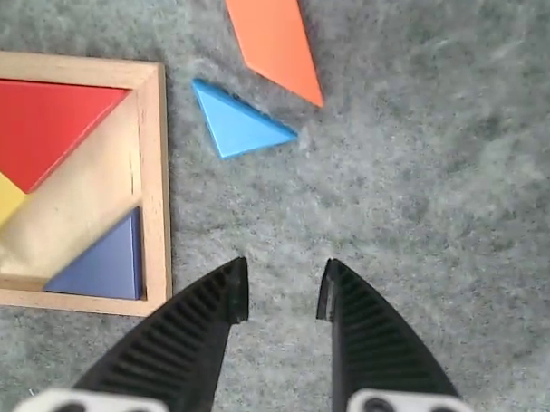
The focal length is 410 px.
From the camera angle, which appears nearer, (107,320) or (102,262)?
(102,262)

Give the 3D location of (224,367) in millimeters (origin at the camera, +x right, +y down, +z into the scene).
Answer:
(-28, 88, 224)

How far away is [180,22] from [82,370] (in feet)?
0.63

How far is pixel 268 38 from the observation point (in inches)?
6.09

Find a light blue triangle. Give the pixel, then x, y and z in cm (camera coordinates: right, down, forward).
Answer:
(239, 125), at (-1.4, -3.3, 16.8)

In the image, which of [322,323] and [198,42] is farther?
[322,323]

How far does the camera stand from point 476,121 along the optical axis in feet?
0.56

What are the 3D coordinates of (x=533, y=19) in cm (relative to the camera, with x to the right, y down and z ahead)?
(9.9, -7.1, 15.5)

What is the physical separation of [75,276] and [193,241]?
58 mm

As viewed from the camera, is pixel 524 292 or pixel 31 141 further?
pixel 524 292

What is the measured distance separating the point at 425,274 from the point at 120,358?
6.02 inches

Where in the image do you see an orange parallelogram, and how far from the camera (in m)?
[273, 40], 0.155 m

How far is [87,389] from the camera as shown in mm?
77

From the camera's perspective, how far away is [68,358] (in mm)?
228

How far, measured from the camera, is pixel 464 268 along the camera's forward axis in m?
0.19

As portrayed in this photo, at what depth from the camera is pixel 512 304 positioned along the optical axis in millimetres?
200

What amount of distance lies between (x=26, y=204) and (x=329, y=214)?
0.14 meters

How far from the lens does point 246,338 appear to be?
0.22m

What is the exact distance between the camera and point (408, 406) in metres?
0.07
